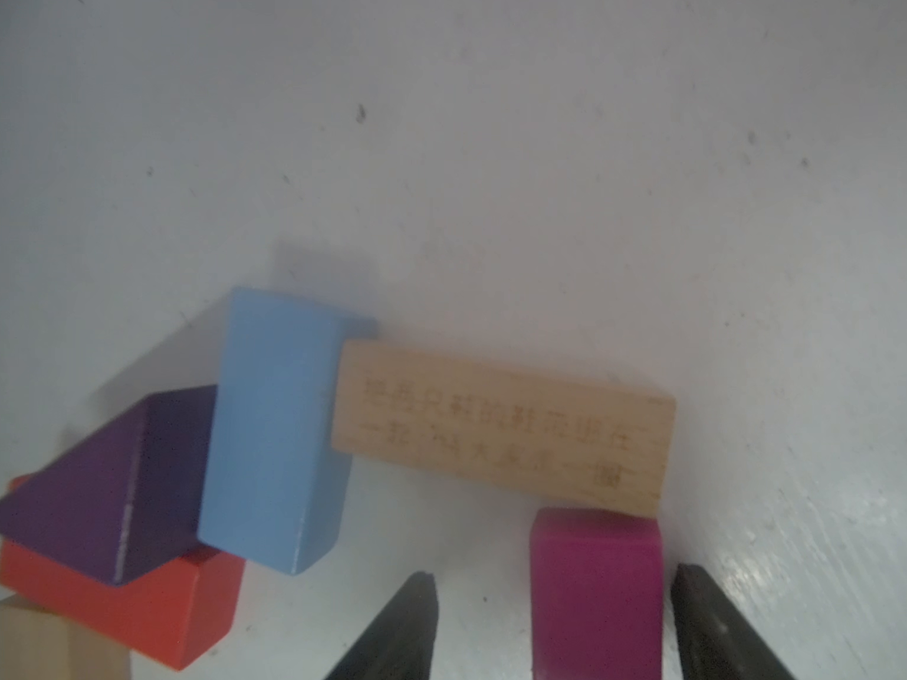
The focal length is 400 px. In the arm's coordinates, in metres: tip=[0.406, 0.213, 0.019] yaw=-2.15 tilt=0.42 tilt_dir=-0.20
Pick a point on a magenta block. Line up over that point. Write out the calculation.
Magenta block: pixel (596, 596)
Spot straight below the gripper: (527, 579)
Offset right in the image ≈ 0.015 m
Offset up in the image ≈ 0.008 m (as if seen from straight overhead; perspective puts the point's pixel below the landing spot)
Image right, in the arm's axes = (cos(yaw), sin(yaw)) = (cos(-2.15), sin(-2.15)) = (-0.547, -0.837)
Image up, in the arm's axes = (-sin(yaw), cos(yaw)) = (0.837, -0.547)
Move = offset right * image right + offset up * image up = 0.015 * (-0.547, -0.837) + 0.008 * (0.837, -0.547) = (-0.002, -0.017) m
Goal = tip + move = (0.406, 0.213) + (-0.002, -0.017) = (0.404, 0.196) m
Distance to move = sqrt((-0.002)^2 + (-0.017)^2) = 0.017 m
Already lined up (within 0.02 m)? 0.017 < 0.02, so yes
